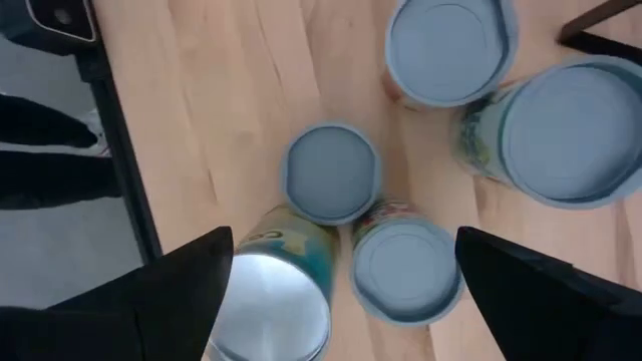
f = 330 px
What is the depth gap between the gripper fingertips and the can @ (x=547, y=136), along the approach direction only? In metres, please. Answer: about 0.047 m
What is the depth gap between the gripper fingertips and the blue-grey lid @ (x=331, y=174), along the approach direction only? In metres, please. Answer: about 0.100 m
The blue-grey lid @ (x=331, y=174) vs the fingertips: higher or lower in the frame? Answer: higher
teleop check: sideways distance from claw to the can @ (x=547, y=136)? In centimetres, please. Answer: 9.2 cm to the right
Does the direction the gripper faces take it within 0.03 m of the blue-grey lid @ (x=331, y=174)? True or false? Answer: true
